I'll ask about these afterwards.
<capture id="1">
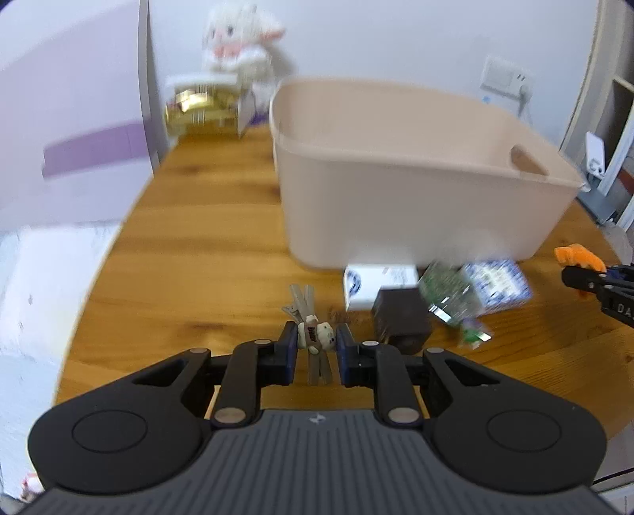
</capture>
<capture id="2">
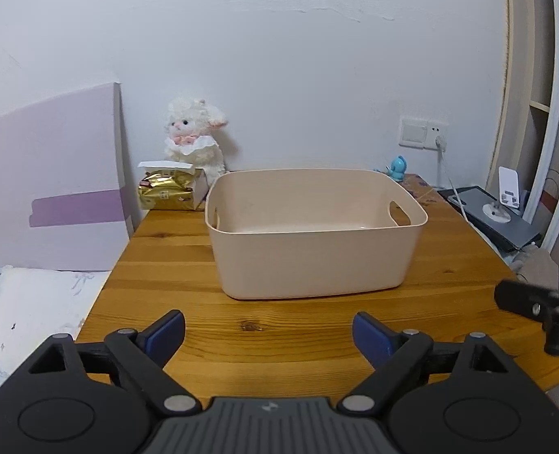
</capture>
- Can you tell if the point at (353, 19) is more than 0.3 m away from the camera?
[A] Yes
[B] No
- A
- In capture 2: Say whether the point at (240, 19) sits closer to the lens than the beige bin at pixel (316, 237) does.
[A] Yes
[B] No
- B
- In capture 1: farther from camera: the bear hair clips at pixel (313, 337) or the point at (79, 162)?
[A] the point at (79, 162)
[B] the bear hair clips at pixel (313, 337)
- A
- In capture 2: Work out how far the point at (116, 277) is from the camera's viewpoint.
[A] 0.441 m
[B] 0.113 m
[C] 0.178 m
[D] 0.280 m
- A
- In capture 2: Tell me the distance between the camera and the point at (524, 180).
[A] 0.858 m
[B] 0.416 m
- A
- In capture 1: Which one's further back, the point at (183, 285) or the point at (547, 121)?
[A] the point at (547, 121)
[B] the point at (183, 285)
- A
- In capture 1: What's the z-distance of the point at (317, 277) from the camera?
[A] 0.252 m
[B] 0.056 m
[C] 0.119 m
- A
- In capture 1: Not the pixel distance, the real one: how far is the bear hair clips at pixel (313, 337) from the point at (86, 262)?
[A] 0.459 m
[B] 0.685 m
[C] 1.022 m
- B
